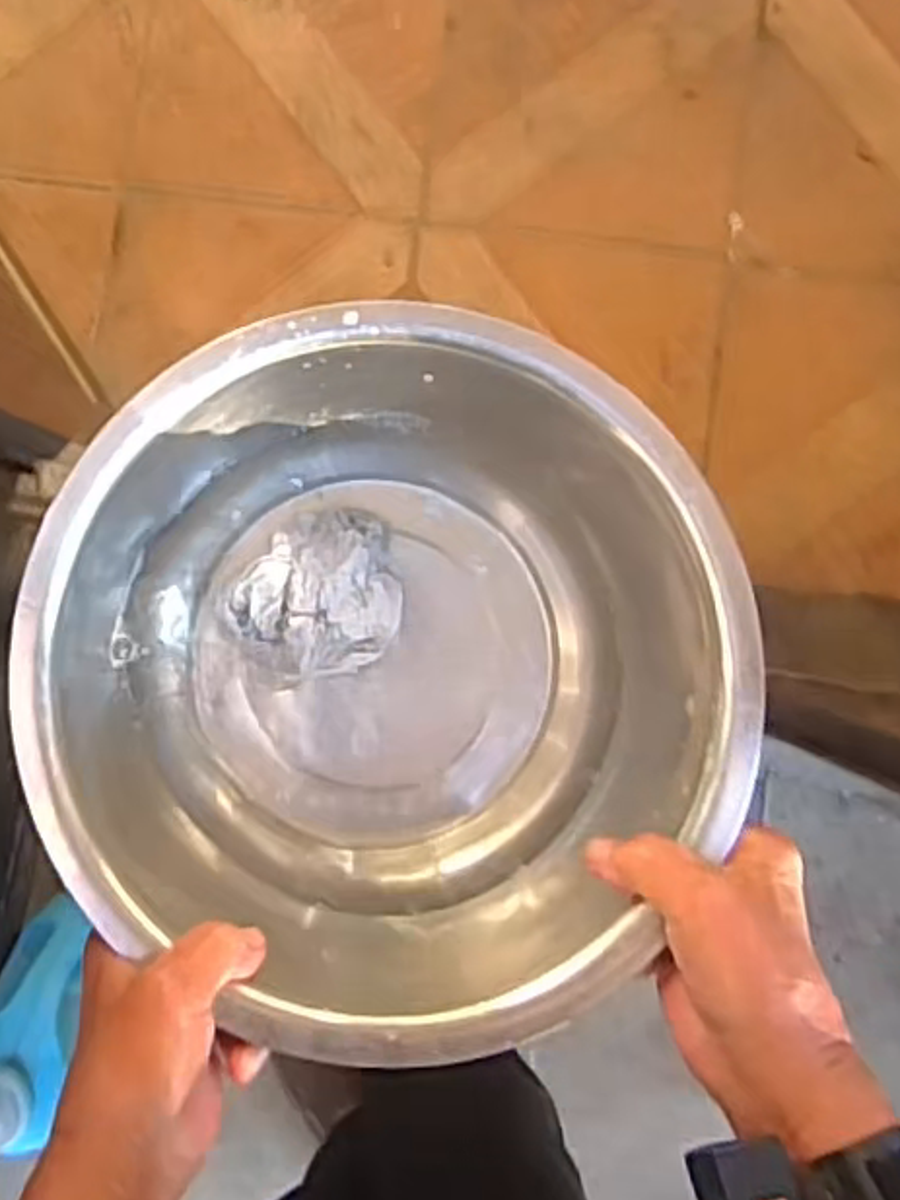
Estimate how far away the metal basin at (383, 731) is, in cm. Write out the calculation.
Endpoints: (383, 302), (383, 1069)
Actual span ~ 39.3 cm
Span in the image = 1069 - 302 = 767 px
Focal length ~ 1090 px
Depth = focal length * actual span / span in the image = 1090 * 39.3 / 767 = 55.9 cm
